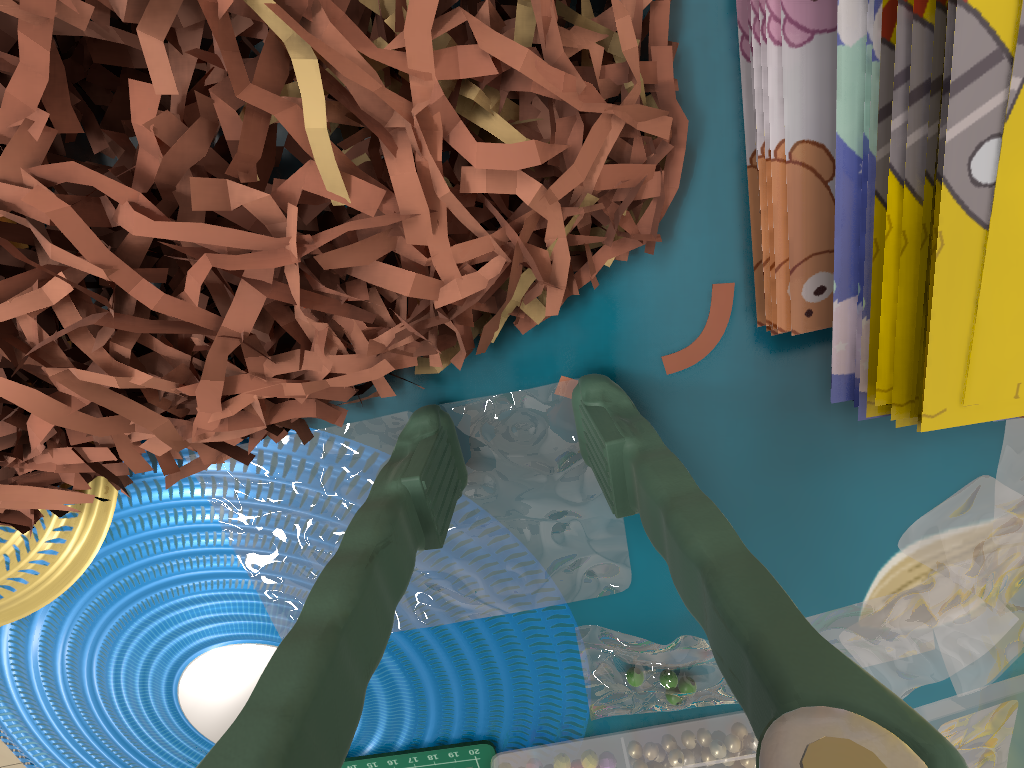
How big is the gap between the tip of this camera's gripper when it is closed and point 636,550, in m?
0.072

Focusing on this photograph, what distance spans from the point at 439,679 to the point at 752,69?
0.253 m

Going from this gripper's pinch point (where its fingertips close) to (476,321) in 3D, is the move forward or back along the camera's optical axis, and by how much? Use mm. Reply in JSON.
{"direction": "back", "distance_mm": 21}

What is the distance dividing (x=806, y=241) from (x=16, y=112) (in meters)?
0.185

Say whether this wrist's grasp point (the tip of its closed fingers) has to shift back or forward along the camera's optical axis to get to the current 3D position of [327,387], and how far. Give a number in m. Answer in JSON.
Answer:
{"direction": "back", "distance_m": 0.024}

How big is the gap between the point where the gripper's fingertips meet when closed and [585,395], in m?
0.030

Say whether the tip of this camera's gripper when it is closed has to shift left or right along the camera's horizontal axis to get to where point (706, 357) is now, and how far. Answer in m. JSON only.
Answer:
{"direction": "right", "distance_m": 0.063}

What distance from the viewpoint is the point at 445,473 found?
0.159 metres

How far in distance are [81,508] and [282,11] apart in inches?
7.52

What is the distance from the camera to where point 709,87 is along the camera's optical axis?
140 mm

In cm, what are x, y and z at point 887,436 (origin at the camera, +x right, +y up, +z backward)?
(13.4, -1.9, -18.2)

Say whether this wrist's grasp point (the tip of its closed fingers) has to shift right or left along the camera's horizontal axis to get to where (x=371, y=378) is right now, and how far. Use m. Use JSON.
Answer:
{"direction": "left", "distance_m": 0.043}

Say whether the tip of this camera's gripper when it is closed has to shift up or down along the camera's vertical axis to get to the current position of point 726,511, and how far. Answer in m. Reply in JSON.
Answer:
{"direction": "down", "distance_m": 0.031}

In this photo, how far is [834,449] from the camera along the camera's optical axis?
0.604ft

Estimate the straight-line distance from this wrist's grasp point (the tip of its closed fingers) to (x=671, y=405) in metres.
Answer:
0.054

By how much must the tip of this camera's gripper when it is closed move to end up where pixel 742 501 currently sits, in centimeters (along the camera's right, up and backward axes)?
(8.5, -2.7, -1.7)

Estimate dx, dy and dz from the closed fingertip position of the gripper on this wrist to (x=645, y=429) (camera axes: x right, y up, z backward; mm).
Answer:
(35, 5, 36)

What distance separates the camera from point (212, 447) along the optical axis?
16.6 centimetres

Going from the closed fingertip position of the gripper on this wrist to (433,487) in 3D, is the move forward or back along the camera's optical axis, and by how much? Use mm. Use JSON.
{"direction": "back", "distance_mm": 30}

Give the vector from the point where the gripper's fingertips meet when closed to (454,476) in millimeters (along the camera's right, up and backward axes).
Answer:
(-21, -13, 9)
